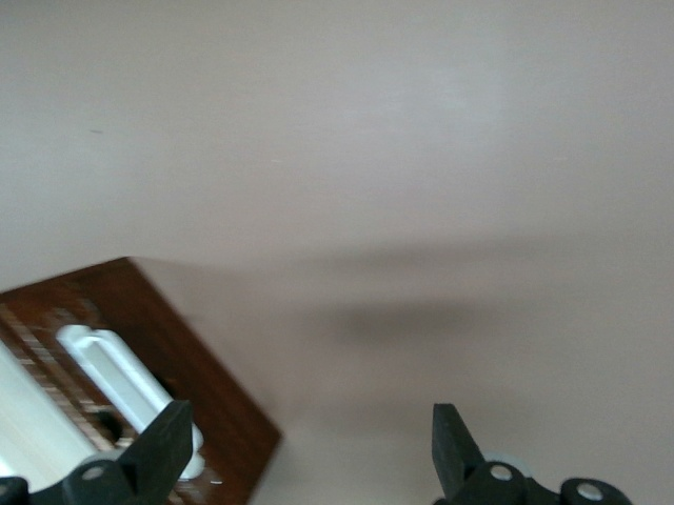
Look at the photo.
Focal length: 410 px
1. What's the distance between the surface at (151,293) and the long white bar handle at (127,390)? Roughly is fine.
roughly 17 centimeters
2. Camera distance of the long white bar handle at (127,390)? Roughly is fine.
roughly 43 centimeters
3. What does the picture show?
Two black gripper fingers are in front of a plain pale wall or surface, with a dark brown piece bearing a long white bar at the lower left.
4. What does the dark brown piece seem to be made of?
It seems to be made of wood or a wood-like material.
